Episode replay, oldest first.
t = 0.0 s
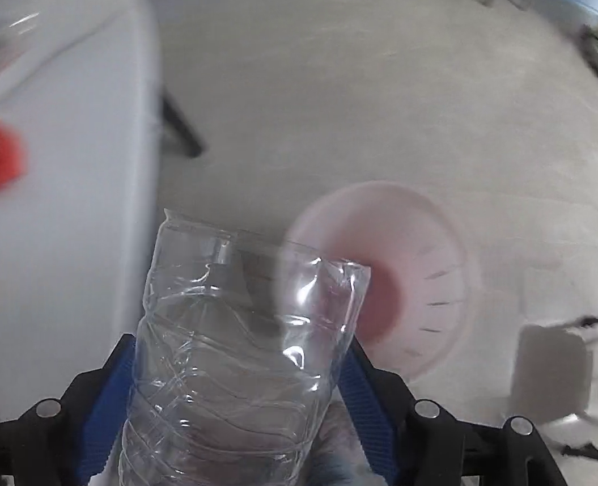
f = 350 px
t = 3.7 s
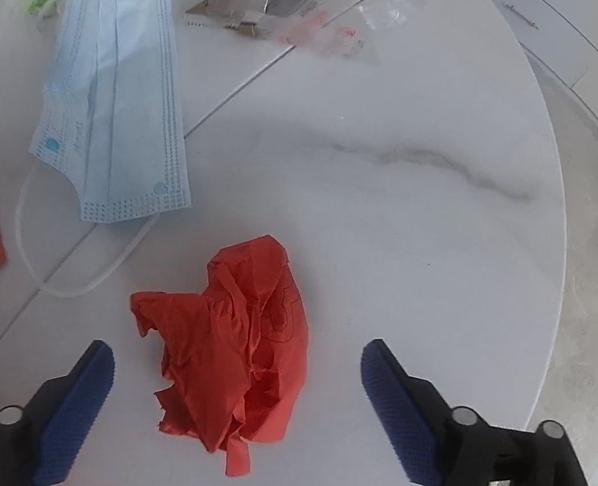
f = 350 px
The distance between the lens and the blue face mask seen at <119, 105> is 15.4 centimeters.
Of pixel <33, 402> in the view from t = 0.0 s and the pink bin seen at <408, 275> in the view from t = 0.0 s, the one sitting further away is the pink bin seen at <408, 275> in the view from t = 0.0 s.
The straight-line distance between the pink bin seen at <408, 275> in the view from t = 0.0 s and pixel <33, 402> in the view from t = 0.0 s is 49.5 centimeters.
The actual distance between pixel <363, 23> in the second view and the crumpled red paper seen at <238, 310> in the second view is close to 18.8 centimeters.
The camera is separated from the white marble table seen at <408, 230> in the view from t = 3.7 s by 14.8 centimeters.
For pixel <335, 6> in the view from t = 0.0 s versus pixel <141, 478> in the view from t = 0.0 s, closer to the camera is pixel <141, 478> in the view from t = 0.0 s.
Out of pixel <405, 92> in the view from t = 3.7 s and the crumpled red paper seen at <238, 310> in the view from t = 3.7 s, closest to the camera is the crumpled red paper seen at <238, 310> in the view from t = 3.7 s.
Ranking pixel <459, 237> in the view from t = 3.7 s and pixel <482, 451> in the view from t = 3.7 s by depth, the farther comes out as pixel <459, 237> in the view from t = 3.7 s.
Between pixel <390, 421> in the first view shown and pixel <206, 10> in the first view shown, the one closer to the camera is pixel <390, 421> in the first view shown.
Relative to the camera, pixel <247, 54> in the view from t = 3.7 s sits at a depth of 16.9 centimeters.
